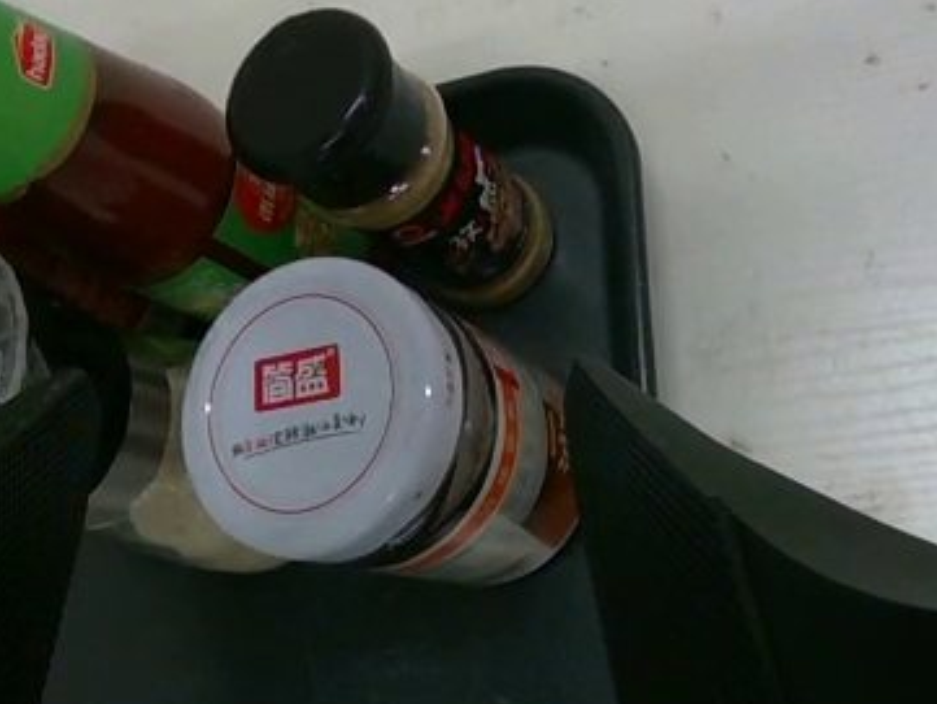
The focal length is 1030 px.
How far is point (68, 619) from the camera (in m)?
0.34
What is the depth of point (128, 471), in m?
0.23
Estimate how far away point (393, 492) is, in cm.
19.1
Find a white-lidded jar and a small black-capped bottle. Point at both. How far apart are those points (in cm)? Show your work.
White-lidded jar: at (362, 427), depth ≈ 19.6 cm
Small black-capped bottle: at (333, 120), depth ≈ 21.2 cm
Offset in the image plane ≈ 6.1 cm
Depth offset = 21.2 - 19.6 = 1.6 cm
Distance = sqrt(offset in the image plane^2 + depth offset^2) = sqrt(6.1^2 + 1.6^2) = 6.3 cm
